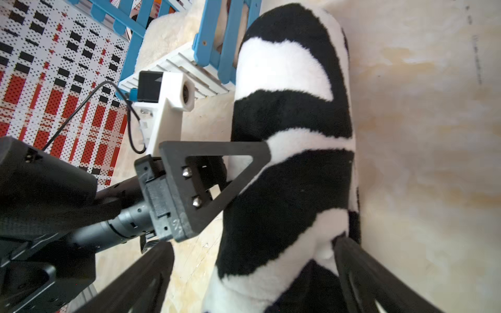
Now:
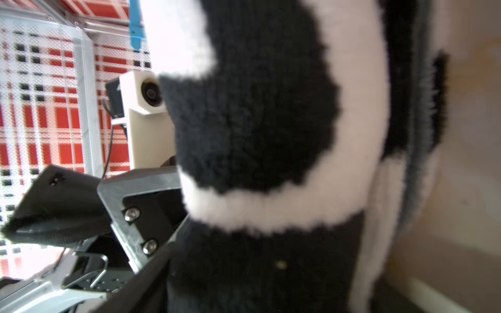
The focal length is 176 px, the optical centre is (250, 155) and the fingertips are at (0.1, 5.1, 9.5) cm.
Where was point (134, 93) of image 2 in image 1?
[178, 89]
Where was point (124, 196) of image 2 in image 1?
[188, 155]
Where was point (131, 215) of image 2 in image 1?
[189, 171]
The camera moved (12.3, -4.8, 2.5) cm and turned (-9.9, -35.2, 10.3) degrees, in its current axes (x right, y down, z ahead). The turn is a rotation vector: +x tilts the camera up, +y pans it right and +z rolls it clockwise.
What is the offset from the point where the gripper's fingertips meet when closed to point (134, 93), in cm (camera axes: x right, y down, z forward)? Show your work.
Match in image 1: (178, 89)
Lens distortion: small
Corrected for the turn = (178, 89) rotated by (9.9, 35.2, -10.3) degrees = (275, 62)
Disparity in x = 275 − 134 = 141 px
Pixels from centre = 275 − 250 = 25 px
Depth = (focal length × move right − pixels from centre × move ahead) ÷ disparity = (176 × 12.3 − 25 × 2.5) ÷ 141 = (2164.8 − 62.5) ÷ 141 = 2102.3 ÷ 141 = 14.9 cm
Right of the camera ≈ -9.8 cm
Down from the camera ≈ -4.9 cm
Offset = (right, down, depth) − fingertips = (-9.8, -4.9, 14.9) − (0.1, 5.1, 9.5) = (-9.9, -10.0, 5.4) cm
Is that point where the fingertips would close? no
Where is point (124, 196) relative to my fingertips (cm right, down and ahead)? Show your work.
Match in image 1: (188, 155)
Lens distortion: small
Corrected for the turn = (188, 155) rotated by (9.9, 35.2, -10.3) degrees = (298, 125)
Disparity in x = 298 − 124 = 174 px
Pixels from centre = 298 − 250 = 48 px
Depth = (focal length × move right − pixels from centre × move ahead) ÷ disparity = (176 × 12.3 − 48 × 2.5) ÷ 174 = (2164.8 − 120) ÷ 174 = 2044.8 ÷ 174 = 11.8 cm
Right of the camera = (x − centre x) × depth ÷ focal length = (124 − 250) × 11.8 ÷ 176 = -8.4 cm
Down from the camera = (y − centre y) × depth ÷ focal length = (196 − 155) × 11.8 ÷ 176 = 2.7 cm
Offset = (right, down, depth) − fingertips = (-8.4, 2.7, 11.8) − (0.1, 5.1, 9.5) = (-8.5, -2.4, 2.3) cm
Is that point where the fingertips would close? no
